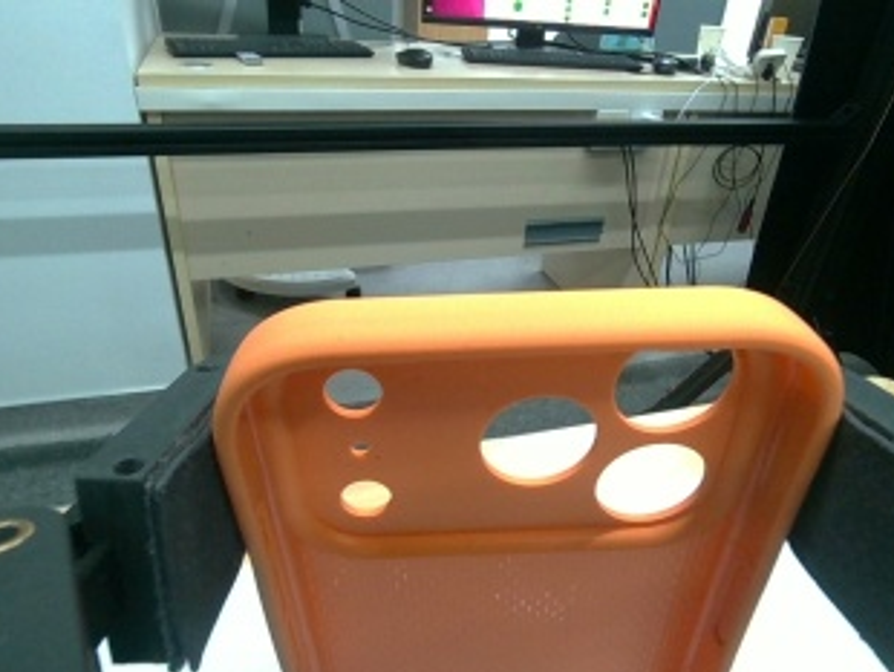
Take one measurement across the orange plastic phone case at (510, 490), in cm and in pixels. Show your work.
True size: about 7.4 cm
Endpoints: (229, 490), (803, 490)
Size in pixels = 803 - 229 = 574 px
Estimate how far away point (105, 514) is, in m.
0.065
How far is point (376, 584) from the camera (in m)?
0.095
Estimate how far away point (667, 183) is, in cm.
158.5
